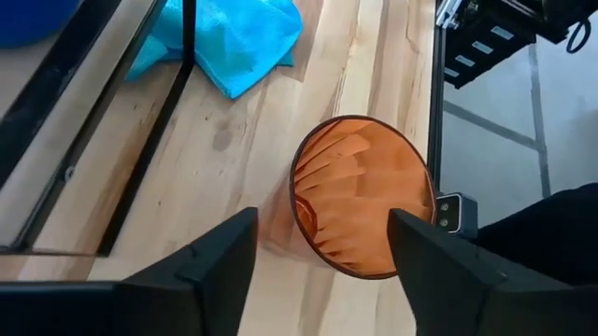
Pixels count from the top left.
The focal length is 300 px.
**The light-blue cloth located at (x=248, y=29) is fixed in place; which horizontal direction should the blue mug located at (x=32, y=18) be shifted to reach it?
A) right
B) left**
A) right

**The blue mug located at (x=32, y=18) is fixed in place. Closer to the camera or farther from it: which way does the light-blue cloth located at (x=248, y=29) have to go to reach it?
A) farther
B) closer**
B) closer

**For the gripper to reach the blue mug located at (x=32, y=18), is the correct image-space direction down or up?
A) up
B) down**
A) up

